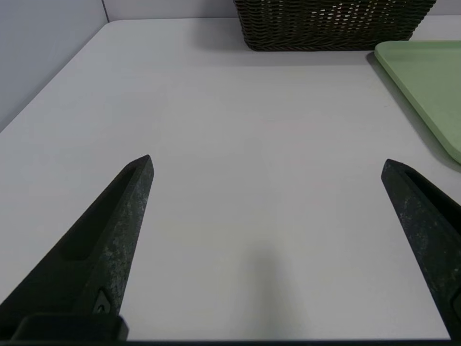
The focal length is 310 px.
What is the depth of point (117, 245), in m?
0.084
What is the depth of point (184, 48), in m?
0.465
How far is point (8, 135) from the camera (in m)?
0.308
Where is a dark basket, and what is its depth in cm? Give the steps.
Location: (285, 24)
Endpoints: (241, 25), (417, 25)
Apparent size = 417 − 241 = 176 px
True size ≈ 24.1 cm
Distance = focal length × true size / apparent size = 310 × 24.1 / 176 = 42.4 cm
